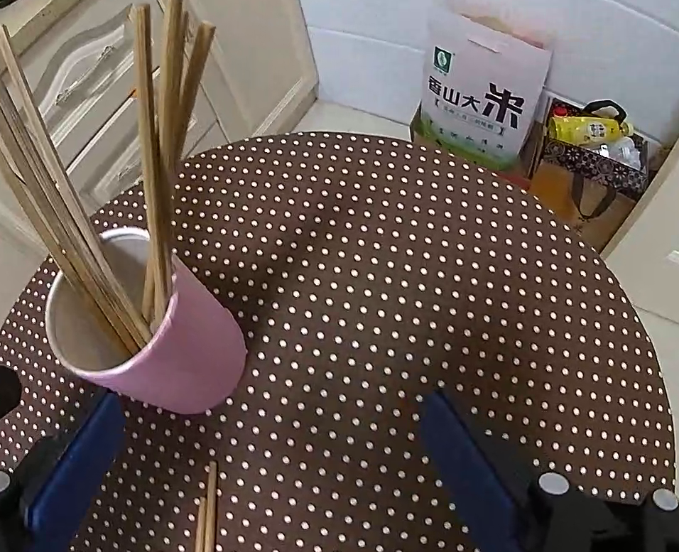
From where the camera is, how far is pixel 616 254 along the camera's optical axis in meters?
0.791

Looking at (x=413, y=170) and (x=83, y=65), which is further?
(x=83, y=65)

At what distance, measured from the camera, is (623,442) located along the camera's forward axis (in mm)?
222

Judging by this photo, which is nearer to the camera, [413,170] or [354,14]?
[413,170]

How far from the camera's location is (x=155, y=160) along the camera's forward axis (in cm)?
14.0

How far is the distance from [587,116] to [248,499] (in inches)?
37.74

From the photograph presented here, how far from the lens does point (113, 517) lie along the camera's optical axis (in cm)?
23.4

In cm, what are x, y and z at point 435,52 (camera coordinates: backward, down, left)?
(-77.4, -43.7, -20.4)

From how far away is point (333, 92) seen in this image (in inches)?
49.22

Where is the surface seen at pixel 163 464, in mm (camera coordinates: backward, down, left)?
(-249, 123, 111)

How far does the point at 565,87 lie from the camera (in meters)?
0.814

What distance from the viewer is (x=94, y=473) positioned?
3.24 inches

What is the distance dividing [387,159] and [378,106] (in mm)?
960

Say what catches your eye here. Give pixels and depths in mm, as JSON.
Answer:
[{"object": "rice bag", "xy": [479, 92], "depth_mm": 788}, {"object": "round brown polka-dot table", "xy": [415, 312], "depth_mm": 277}, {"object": "shopping bag", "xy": [587, 155], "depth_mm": 772}, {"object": "pink cup", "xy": [196, 354], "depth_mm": 209}]

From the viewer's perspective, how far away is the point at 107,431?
93 millimetres

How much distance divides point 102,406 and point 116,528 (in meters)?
0.214

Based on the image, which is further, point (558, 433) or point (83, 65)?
point (83, 65)

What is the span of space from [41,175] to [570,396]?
0.321 m
